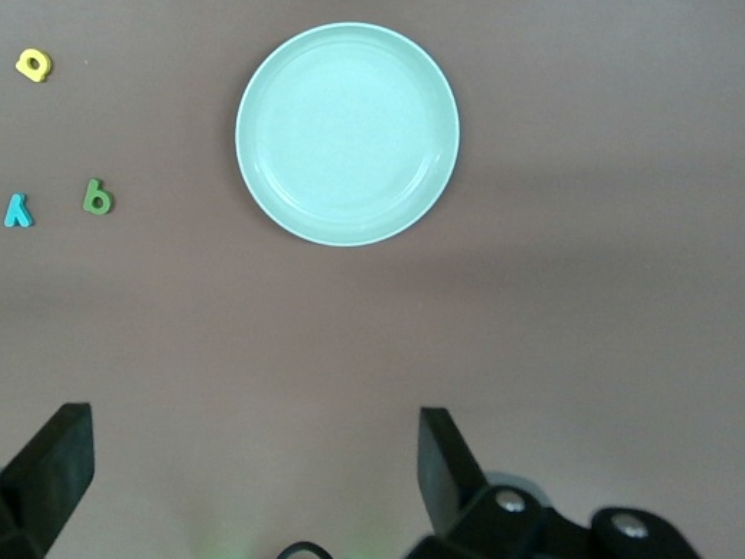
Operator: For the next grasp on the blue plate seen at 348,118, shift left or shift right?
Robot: right
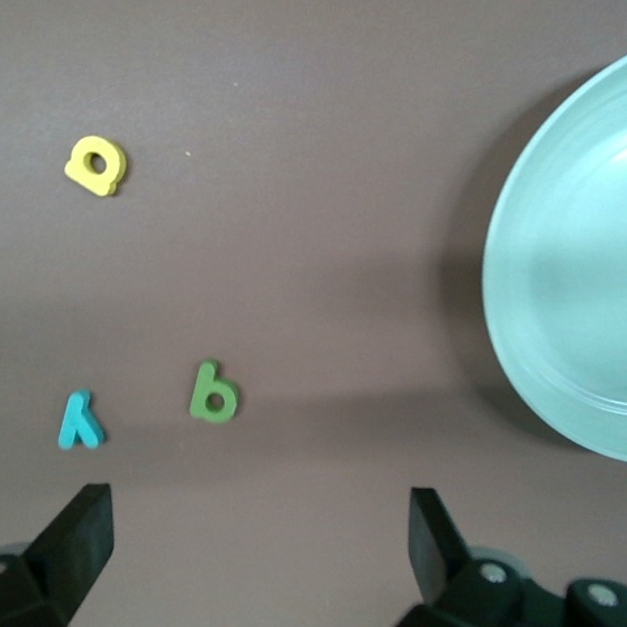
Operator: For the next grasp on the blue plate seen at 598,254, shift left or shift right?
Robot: right
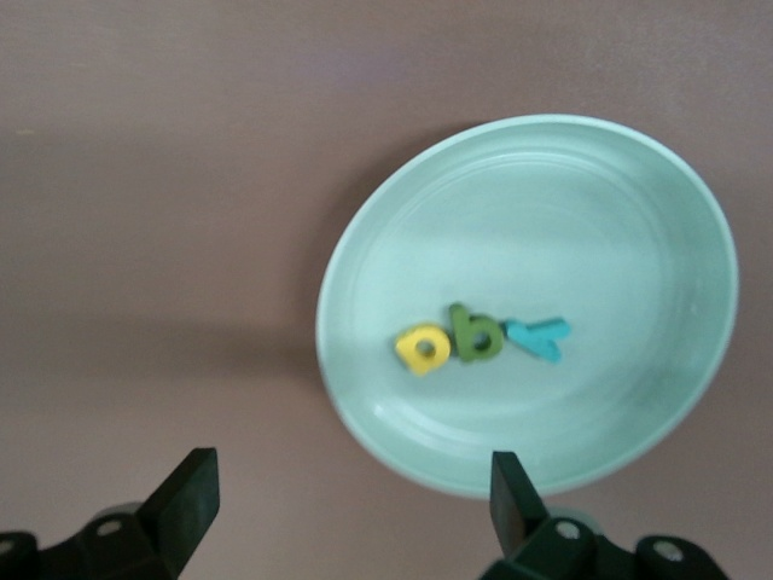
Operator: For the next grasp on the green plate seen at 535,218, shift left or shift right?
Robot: right
